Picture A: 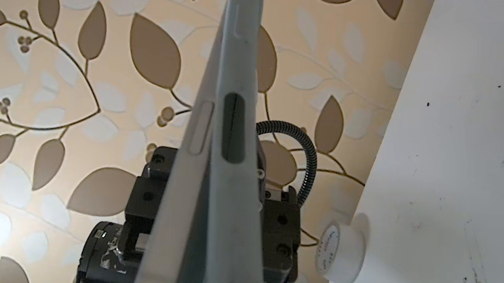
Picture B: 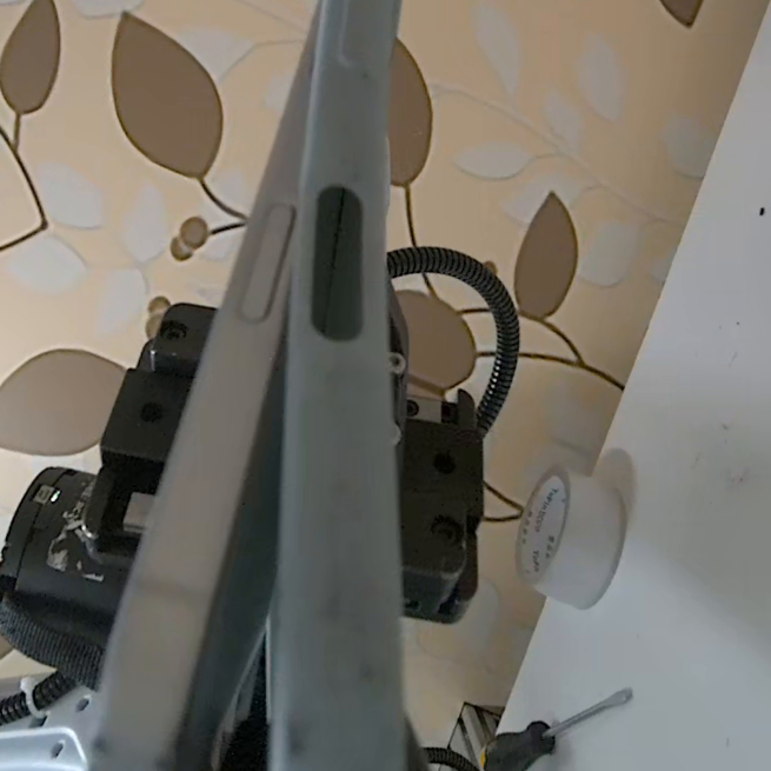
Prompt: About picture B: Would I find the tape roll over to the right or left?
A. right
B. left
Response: A.

